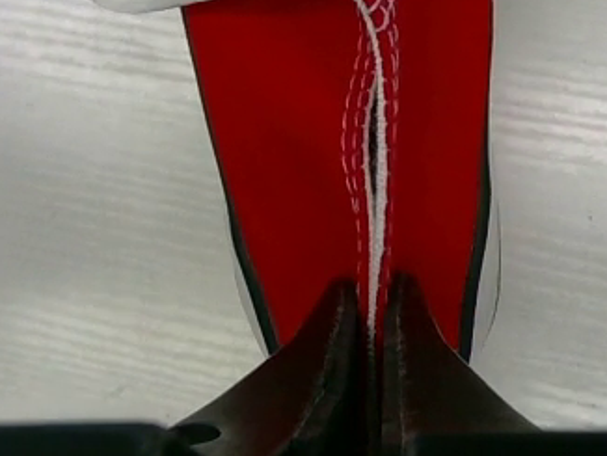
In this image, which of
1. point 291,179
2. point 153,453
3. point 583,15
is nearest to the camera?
point 153,453

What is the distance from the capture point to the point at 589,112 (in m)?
0.22

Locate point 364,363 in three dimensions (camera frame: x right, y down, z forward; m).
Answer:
(0.009, 0.020, 0.110)

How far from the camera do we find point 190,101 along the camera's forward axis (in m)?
0.23

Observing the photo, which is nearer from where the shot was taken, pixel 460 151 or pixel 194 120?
pixel 460 151

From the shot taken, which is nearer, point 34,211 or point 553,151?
point 553,151

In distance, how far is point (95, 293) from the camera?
24.4 centimetres

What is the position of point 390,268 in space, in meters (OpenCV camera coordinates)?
(0.016, 0.008, 0.137)

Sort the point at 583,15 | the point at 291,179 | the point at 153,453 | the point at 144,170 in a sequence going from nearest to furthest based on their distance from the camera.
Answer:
the point at 153,453, the point at 291,179, the point at 583,15, the point at 144,170

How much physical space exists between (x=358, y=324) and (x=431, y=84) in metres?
0.06

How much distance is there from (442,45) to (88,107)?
0.13 m

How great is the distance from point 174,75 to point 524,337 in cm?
13.7

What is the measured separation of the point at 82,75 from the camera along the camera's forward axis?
0.786 feet

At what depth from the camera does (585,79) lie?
0.22 meters

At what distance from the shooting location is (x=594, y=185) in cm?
21.9

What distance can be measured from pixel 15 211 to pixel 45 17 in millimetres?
62

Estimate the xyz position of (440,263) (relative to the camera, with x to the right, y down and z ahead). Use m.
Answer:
(0.029, 0.007, 0.152)

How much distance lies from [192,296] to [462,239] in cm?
10.8

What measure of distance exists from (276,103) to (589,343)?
135mm

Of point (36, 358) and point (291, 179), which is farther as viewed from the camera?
point (36, 358)

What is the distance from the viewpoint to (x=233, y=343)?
0.24m

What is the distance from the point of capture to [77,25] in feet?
0.78

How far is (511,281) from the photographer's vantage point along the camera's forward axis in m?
0.22
